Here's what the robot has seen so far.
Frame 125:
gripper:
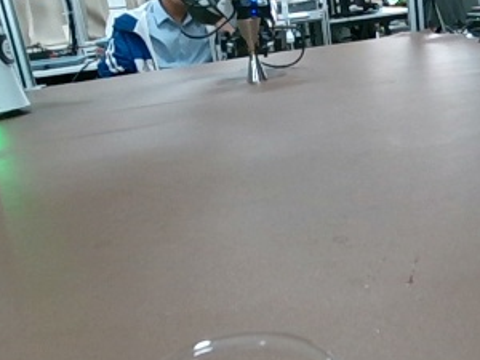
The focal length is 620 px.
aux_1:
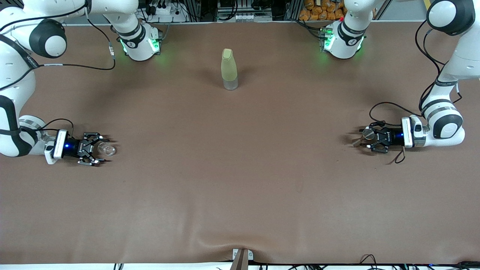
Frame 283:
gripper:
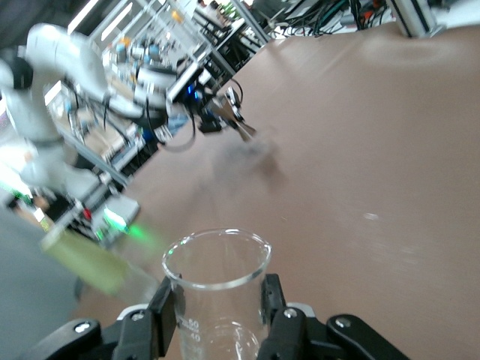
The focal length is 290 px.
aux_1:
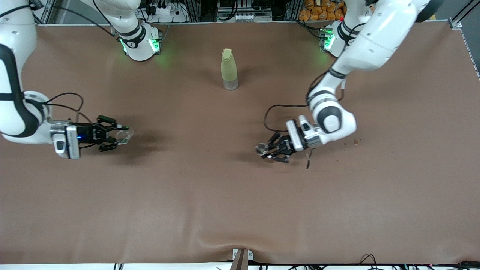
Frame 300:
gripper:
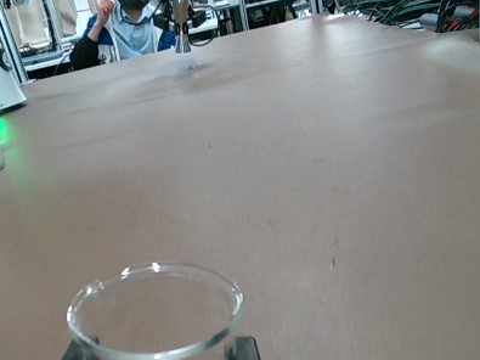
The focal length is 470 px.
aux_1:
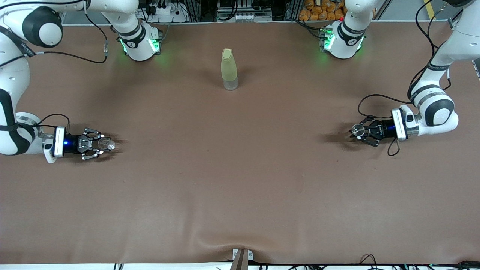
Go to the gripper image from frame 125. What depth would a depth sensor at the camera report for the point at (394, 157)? The camera is 20.8 inches from the point at (394, 157).
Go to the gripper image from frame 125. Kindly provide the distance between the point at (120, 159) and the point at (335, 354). Approximately 19.5 inches.
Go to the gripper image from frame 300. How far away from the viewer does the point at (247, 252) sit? Estimated at 12.9 inches.
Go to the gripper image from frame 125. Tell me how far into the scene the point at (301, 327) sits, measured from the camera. Close to 10.9 inches.
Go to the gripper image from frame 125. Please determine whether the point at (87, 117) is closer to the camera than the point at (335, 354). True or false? False
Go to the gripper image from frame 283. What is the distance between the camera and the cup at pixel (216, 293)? It's 5.0 inches away.
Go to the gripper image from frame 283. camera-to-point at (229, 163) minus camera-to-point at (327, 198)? Close to 14.7 inches.
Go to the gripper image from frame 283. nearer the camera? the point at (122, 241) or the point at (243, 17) That's the point at (122, 241).
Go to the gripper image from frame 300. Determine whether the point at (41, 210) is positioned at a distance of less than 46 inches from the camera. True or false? True
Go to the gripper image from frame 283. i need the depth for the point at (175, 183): 41.4 inches.
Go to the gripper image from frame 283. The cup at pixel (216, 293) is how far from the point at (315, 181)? Close to 15.6 inches.
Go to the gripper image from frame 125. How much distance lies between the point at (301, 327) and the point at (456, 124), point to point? About 15.9 inches apart.
